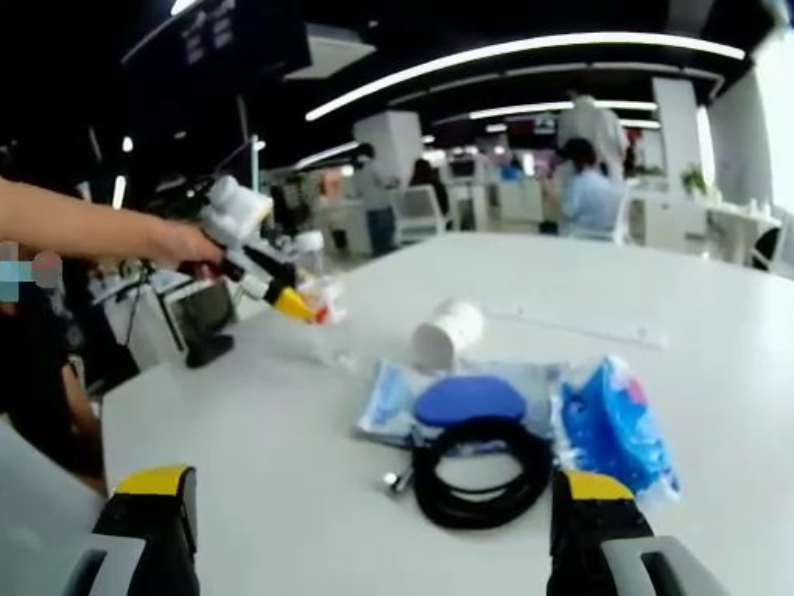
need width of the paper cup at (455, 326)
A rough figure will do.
2 in

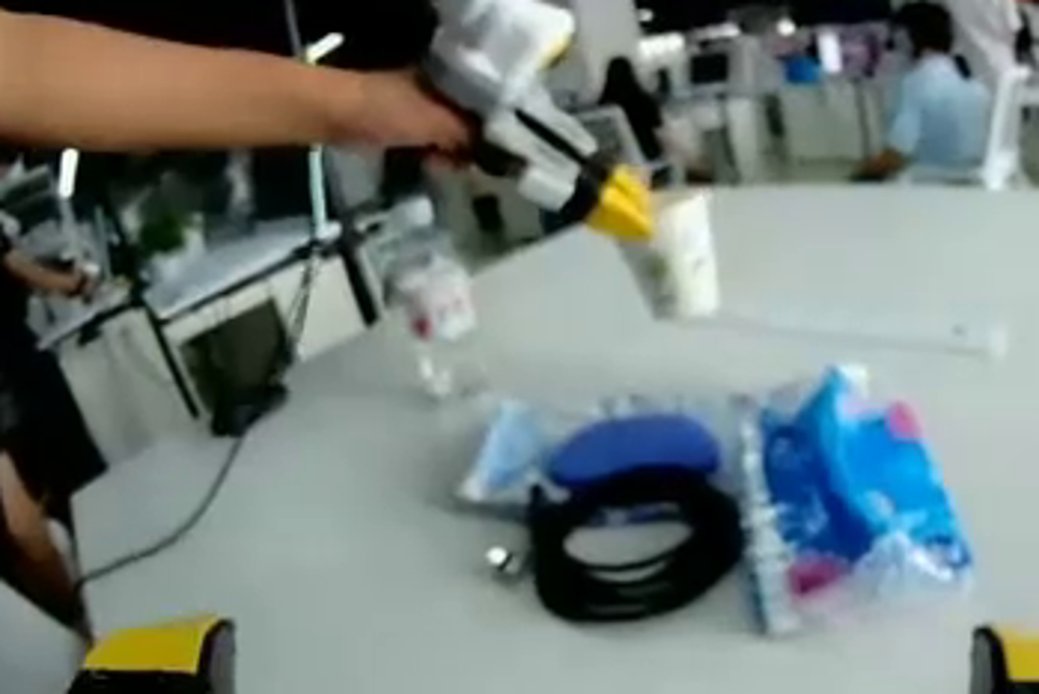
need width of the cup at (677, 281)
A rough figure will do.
2 in

